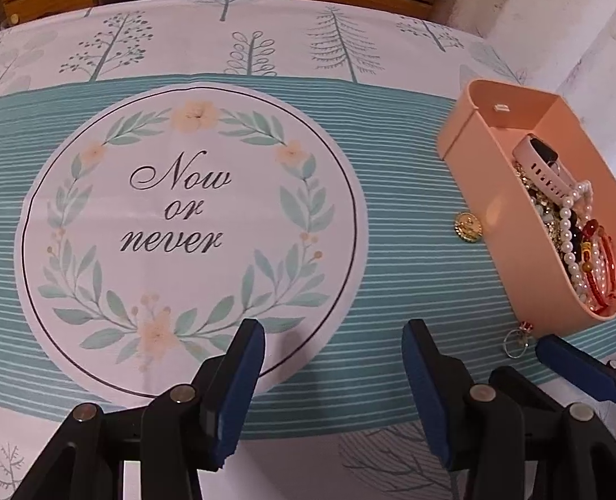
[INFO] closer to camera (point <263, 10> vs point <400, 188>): point <400, 188>
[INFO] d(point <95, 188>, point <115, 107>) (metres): 0.071
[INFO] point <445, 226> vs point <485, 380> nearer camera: point <485, 380>
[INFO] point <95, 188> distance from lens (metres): 0.172
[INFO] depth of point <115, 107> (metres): 0.201
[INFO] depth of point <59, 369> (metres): 0.127
